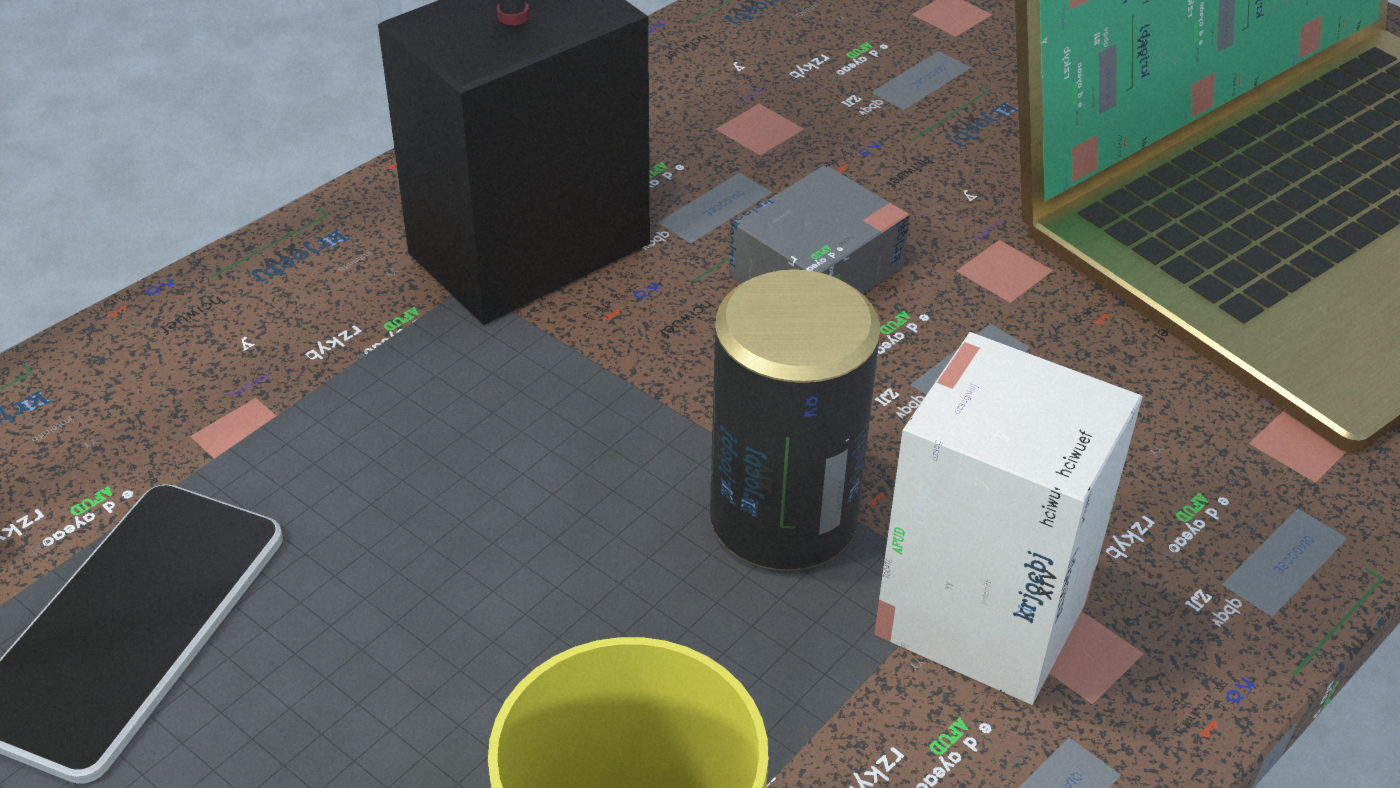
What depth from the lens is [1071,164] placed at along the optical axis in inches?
35.73

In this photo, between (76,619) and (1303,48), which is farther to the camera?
(1303,48)

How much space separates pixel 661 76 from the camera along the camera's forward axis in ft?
3.35

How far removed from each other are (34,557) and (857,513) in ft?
1.18

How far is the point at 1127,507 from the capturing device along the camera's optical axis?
77.8 centimetres

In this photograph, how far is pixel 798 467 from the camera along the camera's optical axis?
27.46 inches

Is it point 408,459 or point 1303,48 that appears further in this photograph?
point 1303,48

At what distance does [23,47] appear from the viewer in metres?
2.12

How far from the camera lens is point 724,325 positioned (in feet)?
2.23

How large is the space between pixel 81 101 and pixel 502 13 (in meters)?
1.41

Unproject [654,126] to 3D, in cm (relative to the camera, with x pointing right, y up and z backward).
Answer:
(-2.6, 15.4, -98.4)

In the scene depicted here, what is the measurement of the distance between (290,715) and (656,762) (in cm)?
16.0

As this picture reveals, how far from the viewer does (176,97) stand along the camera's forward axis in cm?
204.9

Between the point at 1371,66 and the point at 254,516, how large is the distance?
0.69 metres

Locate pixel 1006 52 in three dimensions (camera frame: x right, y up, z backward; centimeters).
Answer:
(18.7, 20.8, -104.5)

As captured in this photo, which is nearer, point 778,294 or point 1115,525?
point 778,294

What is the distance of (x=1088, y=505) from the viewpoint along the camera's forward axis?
62.7cm

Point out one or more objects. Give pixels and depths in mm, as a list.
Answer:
- can [791, 417]: 678 mm
- phone [126, 629]: 710 mm
